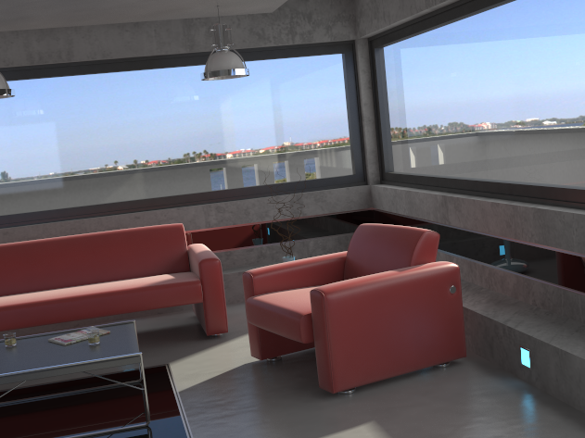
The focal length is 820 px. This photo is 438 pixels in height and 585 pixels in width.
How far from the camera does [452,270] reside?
5.25 m

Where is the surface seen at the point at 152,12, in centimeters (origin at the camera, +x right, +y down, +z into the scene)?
(-110, -163, 649)

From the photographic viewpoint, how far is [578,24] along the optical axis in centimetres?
492

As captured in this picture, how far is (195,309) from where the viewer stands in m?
7.35

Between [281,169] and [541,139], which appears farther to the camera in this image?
[281,169]

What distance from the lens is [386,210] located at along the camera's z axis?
8.14 m

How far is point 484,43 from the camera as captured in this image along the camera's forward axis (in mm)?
6110

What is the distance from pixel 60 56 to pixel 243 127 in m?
1.88

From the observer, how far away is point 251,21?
8113 millimetres

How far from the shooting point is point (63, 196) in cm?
799

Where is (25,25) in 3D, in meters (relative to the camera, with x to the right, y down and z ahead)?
(-2.10, -1.53, 6.48)

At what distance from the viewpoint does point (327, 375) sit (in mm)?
4891

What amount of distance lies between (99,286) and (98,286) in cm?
1

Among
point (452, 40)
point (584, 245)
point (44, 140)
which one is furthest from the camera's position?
point (44, 140)

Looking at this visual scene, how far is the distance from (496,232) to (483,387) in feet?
4.60

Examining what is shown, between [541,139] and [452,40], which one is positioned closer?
[541,139]

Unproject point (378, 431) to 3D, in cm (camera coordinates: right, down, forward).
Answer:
(46, 112, 433)

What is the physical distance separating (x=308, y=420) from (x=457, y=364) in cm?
126

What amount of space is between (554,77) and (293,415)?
2676 millimetres

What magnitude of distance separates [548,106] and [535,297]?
1254 millimetres

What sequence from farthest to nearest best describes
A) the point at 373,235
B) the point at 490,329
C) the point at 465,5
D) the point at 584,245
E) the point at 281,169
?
the point at 281,169 → the point at 465,5 → the point at 373,235 → the point at 490,329 → the point at 584,245

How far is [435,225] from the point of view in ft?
22.8

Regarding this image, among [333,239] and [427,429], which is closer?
[427,429]
